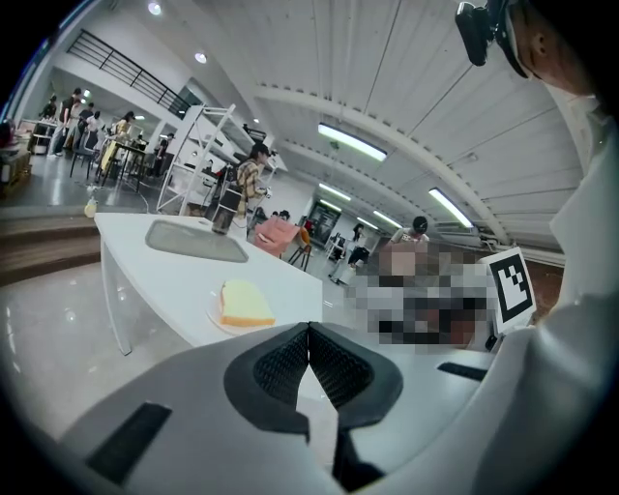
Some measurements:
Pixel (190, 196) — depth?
5.1 ft

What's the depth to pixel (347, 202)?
15.6 ft

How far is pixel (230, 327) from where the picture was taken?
0.8 ft

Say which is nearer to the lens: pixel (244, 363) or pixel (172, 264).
pixel (244, 363)

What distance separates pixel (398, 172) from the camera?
8.6 ft

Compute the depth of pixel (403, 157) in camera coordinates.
6.8 ft

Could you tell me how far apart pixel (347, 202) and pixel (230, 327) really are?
16.6 ft

